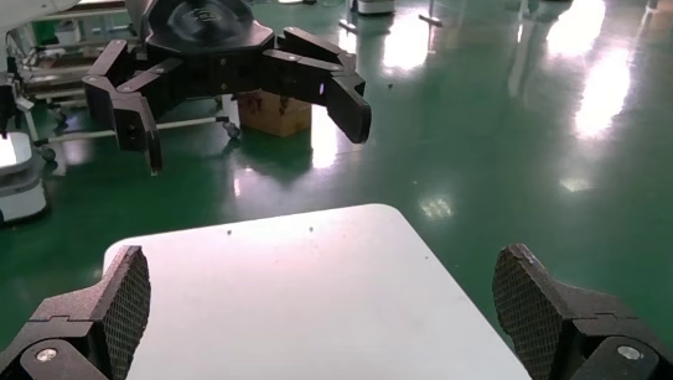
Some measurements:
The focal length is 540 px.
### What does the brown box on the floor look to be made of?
It looks like cardboard.

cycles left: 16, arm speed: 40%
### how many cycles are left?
16 cycles

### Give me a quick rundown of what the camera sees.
A bare white tabletop with rounded corners sits in front of the camera, with black gripper fingers at both lower corners of the frame. Another black robotic gripper hangs at the upper left. Behind it are a shiny green floor, a brown box and some wheeled equipment.

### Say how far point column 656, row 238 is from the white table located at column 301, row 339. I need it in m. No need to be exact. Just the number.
1.9

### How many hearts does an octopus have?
An octopus has three hearts.

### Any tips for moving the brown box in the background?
Support it from underneath with both hands.

